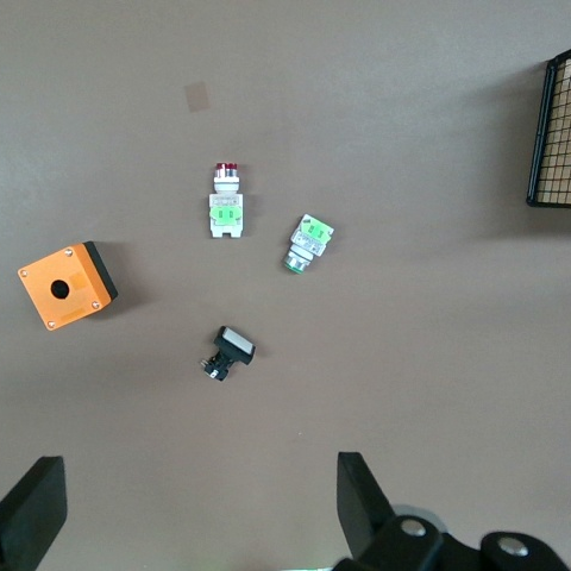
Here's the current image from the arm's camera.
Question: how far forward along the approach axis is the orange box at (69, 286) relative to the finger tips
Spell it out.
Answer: thirty-five centimetres

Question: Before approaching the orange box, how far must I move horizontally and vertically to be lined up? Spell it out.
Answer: left by seventeen centimetres, then up by four centimetres

